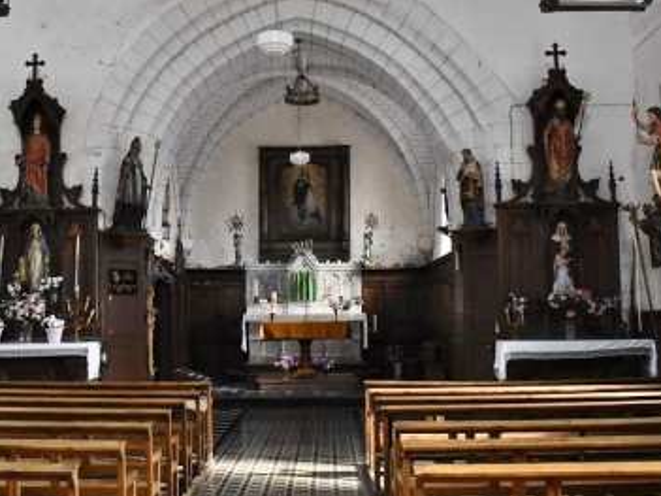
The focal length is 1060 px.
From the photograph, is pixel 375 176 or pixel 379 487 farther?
pixel 375 176

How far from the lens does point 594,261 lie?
14.9 meters

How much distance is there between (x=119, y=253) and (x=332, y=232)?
869 centimetres

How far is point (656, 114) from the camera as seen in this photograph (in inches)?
512

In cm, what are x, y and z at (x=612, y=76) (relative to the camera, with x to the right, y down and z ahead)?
(398, -242, 1531)

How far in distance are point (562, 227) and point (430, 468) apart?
10761mm

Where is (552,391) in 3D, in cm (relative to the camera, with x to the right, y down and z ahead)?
(198, 128, 966)

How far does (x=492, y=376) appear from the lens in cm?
1528

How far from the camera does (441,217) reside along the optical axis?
2035 centimetres

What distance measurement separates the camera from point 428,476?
445cm

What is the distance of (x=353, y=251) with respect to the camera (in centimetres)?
2318

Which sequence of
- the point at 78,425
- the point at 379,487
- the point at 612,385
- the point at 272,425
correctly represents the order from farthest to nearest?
the point at 272,425
the point at 612,385
the point at 379,487
the point at 78,425

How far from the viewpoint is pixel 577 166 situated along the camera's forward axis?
49.7 feet

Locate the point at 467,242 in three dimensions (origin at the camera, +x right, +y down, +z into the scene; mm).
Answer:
(1991, -83, 15635)

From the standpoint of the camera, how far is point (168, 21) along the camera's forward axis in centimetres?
1540

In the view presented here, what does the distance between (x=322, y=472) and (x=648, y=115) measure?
648 cm

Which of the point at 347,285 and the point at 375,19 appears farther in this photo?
the point at 347,285

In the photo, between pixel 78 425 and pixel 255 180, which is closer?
pixel 78 425

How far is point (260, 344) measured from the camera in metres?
21.4

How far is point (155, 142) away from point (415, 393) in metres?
8.46

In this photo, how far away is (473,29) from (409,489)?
10990 mm

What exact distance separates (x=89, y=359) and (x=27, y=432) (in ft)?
22.8

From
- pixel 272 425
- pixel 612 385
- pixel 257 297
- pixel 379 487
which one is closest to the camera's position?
pixel 379 487
